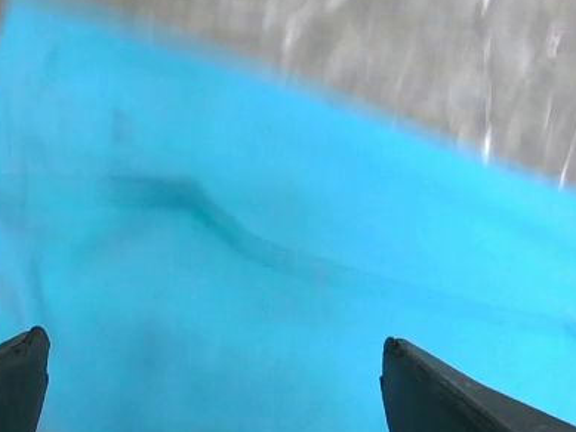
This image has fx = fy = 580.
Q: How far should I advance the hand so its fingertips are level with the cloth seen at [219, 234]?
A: 13 centimeters
